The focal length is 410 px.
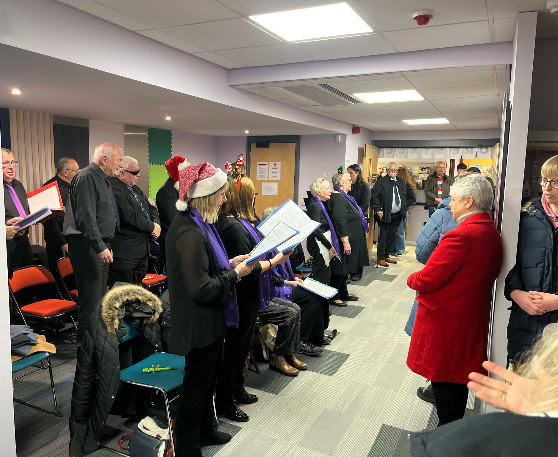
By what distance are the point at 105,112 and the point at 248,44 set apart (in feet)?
8.77

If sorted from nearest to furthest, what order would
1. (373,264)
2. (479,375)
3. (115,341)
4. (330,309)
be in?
(479,375) < (115,341) < (330,309) < (373,264)

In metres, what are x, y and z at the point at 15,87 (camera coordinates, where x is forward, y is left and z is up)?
(3.60, 2.30, 1.23)

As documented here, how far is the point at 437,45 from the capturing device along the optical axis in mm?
3184

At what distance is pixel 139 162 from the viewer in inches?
273

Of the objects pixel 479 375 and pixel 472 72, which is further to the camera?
pixel 472 72

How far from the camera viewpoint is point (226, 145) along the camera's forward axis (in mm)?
8906

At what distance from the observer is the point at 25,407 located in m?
2.68

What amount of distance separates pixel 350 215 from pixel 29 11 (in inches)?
140

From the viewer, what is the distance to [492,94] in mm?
4520

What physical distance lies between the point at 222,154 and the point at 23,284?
20.0 ft

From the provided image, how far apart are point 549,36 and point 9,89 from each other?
432 centimetres

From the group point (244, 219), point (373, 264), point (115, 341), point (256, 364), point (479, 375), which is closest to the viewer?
point (479, 375)

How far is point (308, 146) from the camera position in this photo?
799 cm

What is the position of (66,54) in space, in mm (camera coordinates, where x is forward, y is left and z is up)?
(2607, 1346, 1104)

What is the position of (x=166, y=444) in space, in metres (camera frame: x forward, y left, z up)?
(2.13, 0.58, -1.12)

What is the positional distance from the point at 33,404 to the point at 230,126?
4.85 m

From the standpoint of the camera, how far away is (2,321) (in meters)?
1.83

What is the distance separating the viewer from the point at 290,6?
2457 millimetres

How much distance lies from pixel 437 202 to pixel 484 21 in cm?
574

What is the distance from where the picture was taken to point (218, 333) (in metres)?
2.01

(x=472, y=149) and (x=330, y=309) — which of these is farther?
(x=472, y=149)

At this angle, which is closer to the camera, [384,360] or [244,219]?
[244,219]
